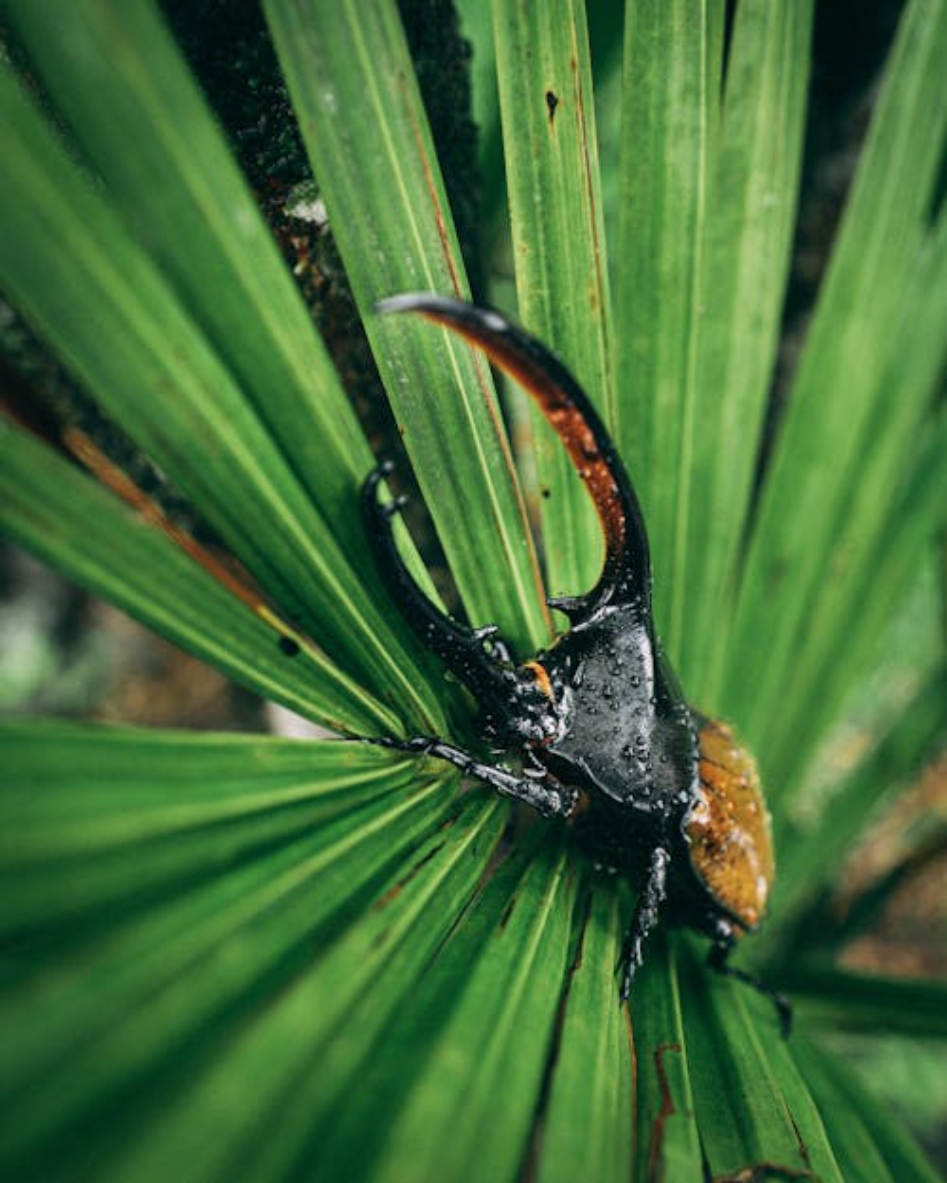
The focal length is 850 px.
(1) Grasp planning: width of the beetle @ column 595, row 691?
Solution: 0.039 m.
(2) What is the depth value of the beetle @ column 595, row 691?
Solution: 0.115 m.
